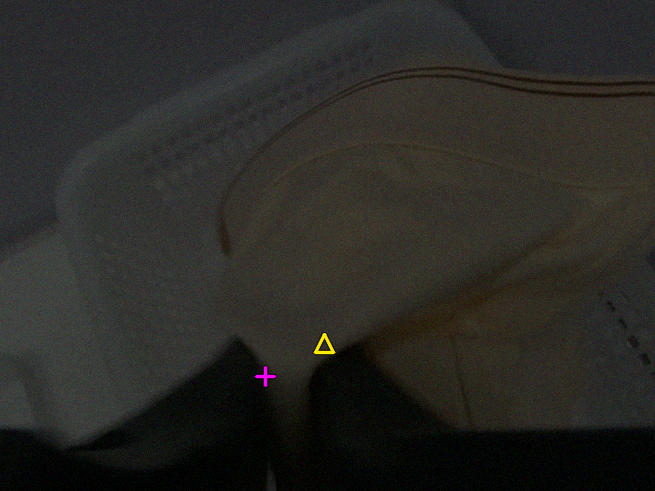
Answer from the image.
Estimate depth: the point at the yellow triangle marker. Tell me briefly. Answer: Around 10.4 centimeters.
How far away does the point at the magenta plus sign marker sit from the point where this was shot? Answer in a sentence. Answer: The camera is 10.2 centimeters from the point at the magenta plus sign marker.
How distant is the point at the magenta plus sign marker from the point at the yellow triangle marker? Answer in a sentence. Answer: It comes to 1.1 centimeters.
